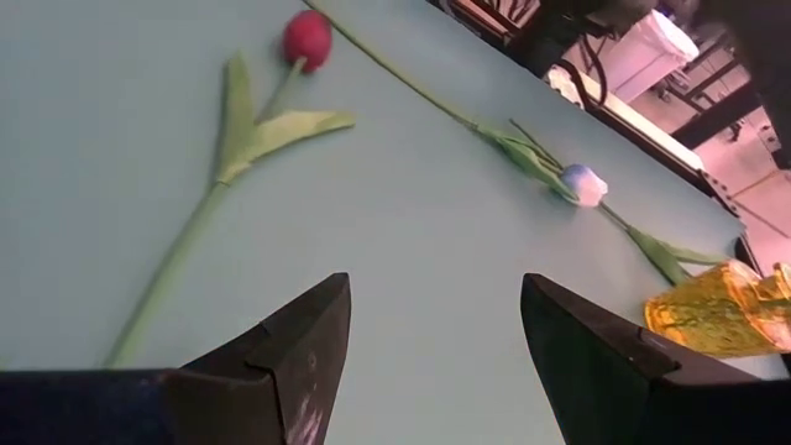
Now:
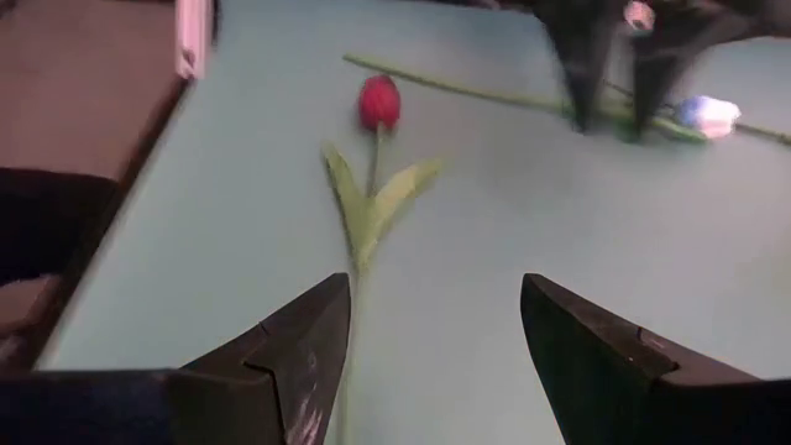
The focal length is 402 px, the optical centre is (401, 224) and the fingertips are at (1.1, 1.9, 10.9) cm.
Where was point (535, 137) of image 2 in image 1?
[442, 141]
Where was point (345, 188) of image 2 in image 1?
[237, 98]
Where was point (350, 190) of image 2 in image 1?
[242, 104]
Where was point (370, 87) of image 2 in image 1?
[305, 17]
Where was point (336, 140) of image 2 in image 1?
[247, 56]
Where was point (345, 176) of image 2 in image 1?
[242, 87]
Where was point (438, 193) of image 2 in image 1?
[331, 148]
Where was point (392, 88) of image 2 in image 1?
[327, 29]
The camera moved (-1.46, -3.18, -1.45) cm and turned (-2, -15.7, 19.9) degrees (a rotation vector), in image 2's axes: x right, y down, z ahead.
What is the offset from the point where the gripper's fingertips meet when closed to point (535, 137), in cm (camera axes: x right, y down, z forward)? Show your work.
Match in image 1: (442, 141)
Lens distortion: small
With the camera's turn undone = (442, 141) rotated by (2, 15.7, -19.9) degrees = (521, 92)
Parallax in y = 92 - 137 = -45 px
Pixels from centre = 92 - 224 = -132 px
Depth = (focal length * move down - pixels from centre * move ahead) / parallax = (402 * (-3.18) - (-132) * (-1.45)) / (-45) = (-1278.36 - 191.4) / (-45) = -1469.76 / (-45) = 32.7 cm
Right of the camera = (x - centre x) * depth / focal length = (535 - 401) * 32.7 / 402 = 10.9 cm
Down from the camera = (y - centre y) * depth / focal length = (137 - 224) * 32.7 / 402 = -7.1 cm
From the fingertips = (right, down, depth) - fingertips = (10.9, -7.1, 32.7) - (1.1, 1.9, 10.9) = (9.8, -9.0, 21.8) cm
If I closed now, would that point be between the fingertips? no
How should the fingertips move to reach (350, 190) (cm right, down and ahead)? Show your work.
Match in image 1: (242, 104)
Lens distortion: small
With the camera's turn undone = (242, 104) rotated by (2, 15.7, -19.9) degrees = (326, 138)
Parallax in y = 138 - 190 = -52 px
Pixels from centre = 138 - 224 = -86 px
Depth = (focal length * move down - pixels from centre * move ahead) / parallax = (402 * (-3.18) - (-86) * (-1.45)) / (-52) = (-1278.36 - 124.7) / (-52) = -1403.06 / (-52) = 27.0 cm
Right of the camera = (x - centre x) * depth / focal length = (350 - 401) * 27.0 / 402 = -3.4 cm
Down from the camera = (y - centre y) * depth / focal length = (190 - 224) * 27.0 / 402 = -2.3 cm
From the fingertips = (right, down, depth) - fingertips = (-3.4, -2.3, 27.0) - (1.1, 1.9, 10.9) = (-4.5, -4.2, 16.1) cm
If I closed now, would that point be between the fingertips? no
